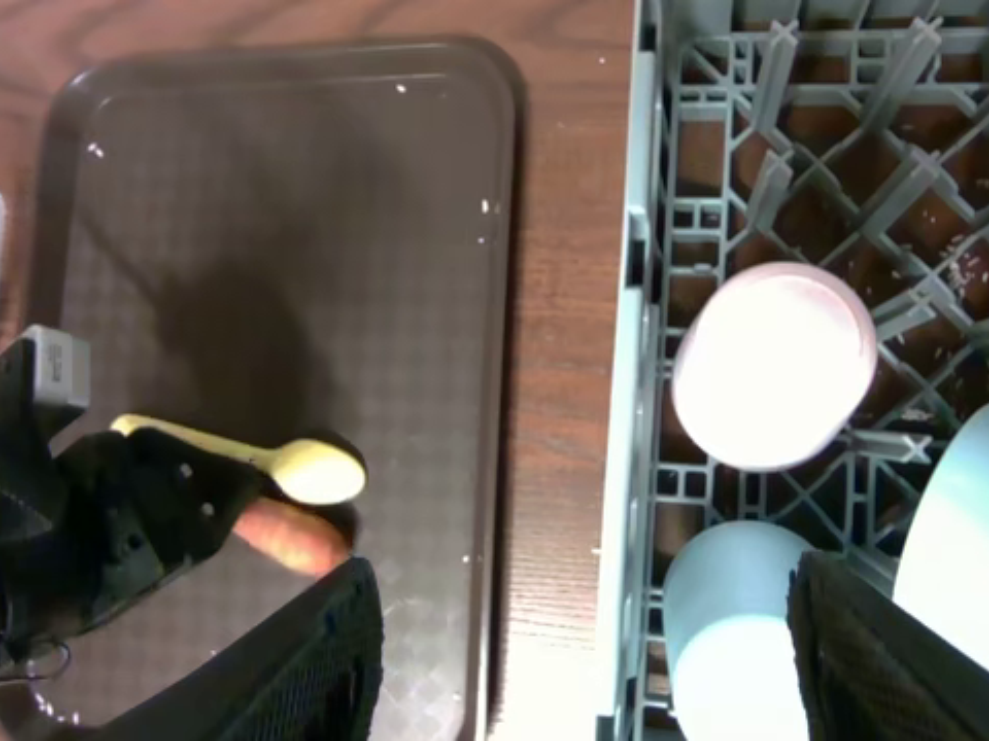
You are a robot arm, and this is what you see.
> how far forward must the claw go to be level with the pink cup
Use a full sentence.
Only counting the approach direction, the pink cup is forward of the fingertip plane by 120 mm.
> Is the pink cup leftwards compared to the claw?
No.
